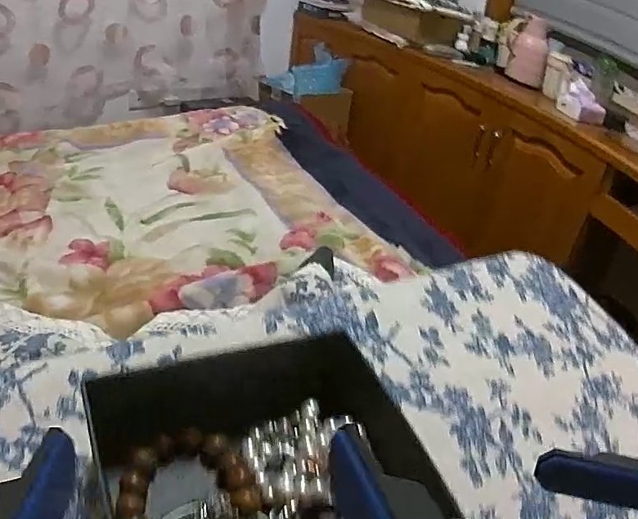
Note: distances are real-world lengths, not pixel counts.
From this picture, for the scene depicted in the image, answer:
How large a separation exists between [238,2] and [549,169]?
1.40 metres

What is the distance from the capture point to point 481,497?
24.8 cm

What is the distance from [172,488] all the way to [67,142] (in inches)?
45.34

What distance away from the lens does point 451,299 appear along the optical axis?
0.39 meters

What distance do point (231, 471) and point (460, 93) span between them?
5.126 feet

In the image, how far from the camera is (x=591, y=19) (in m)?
1.49

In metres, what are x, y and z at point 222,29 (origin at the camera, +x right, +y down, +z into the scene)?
(-0.364, -0.984, 1.955)

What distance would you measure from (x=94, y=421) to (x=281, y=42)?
225.8 centimetres

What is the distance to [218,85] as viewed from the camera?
209.6 centimetres

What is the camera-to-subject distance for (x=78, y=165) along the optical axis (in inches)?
41.36

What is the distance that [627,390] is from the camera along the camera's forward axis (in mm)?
347

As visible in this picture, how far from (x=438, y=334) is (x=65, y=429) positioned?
0.25 m

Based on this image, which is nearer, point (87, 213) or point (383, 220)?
point (87, 213)

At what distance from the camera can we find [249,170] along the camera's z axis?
3.790ft

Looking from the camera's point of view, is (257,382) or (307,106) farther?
(307,106)

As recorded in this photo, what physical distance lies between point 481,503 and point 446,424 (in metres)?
0.06

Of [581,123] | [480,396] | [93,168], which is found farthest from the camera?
[581,123]

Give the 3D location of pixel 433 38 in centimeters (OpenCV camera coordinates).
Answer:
(44.4, -79.4, 167.5)

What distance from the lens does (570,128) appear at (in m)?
1.25

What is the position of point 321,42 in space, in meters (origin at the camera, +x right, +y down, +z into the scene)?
(0.046, -0.936, 2.045)

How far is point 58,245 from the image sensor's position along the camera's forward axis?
0.79 metres

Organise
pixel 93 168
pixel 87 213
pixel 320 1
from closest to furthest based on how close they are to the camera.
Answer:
pixel 87 213, pixel 93 168, pixel 320 1

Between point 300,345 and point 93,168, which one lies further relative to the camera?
point 93,168
